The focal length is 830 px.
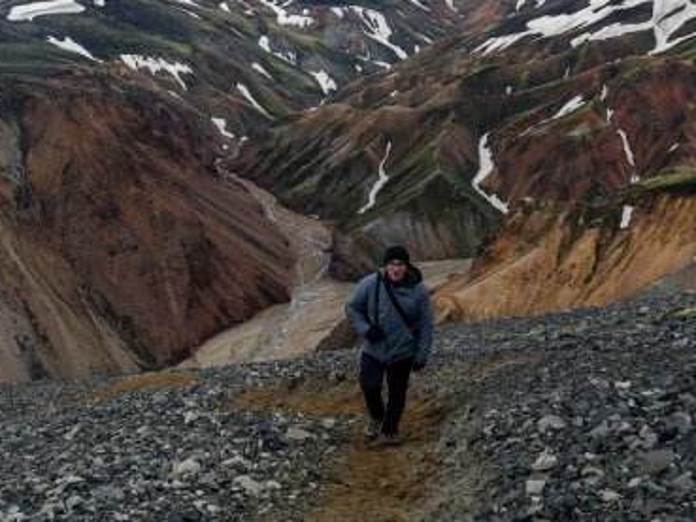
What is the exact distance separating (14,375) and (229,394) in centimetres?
5906

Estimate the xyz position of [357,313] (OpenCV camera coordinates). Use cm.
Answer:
(15, 83, 1313)

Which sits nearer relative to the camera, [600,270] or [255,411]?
[255,411]

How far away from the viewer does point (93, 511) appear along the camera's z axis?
1187cm

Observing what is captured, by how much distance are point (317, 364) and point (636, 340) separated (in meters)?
7.88

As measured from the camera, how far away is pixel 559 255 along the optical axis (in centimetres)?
6661

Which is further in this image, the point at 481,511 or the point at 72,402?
the point at 72,402

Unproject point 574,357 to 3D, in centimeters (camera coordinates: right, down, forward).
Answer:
(417, 177, 1525)

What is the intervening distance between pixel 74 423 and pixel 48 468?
4.22m

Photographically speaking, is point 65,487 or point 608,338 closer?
point 65,487

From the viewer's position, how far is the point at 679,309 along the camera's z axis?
18.6 m

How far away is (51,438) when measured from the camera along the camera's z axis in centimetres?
1714

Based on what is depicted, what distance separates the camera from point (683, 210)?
63.0 metres

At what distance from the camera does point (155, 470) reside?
13160 mm

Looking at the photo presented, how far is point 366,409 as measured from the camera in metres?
15.7

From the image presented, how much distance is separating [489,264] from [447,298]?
39.7ft

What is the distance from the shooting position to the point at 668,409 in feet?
36.2

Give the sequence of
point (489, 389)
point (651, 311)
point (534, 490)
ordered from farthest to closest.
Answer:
point (651, 311) > point (489, 389) > point (534, 490)

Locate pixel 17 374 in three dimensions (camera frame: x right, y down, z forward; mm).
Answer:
(-28077, 9600, 71083)

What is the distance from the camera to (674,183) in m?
64.8

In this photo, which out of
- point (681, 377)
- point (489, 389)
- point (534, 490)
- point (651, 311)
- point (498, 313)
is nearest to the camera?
point (534, 490)

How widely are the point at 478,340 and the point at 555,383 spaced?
828 cm

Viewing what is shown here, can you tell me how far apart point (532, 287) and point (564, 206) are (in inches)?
504
